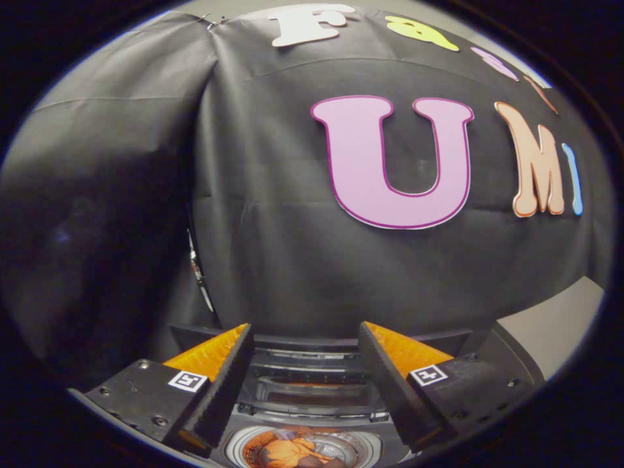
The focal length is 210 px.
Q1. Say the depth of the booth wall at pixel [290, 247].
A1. roughly 16.3 inches

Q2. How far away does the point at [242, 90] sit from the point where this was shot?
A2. roughly 13.0 inches

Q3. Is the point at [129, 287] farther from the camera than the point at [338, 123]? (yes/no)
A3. no

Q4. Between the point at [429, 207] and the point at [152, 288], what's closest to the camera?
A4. the point at [152, 288]

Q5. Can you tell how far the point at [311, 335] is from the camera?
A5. roughly 17.4 inches

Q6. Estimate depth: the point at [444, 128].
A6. roughly 11.9 inches

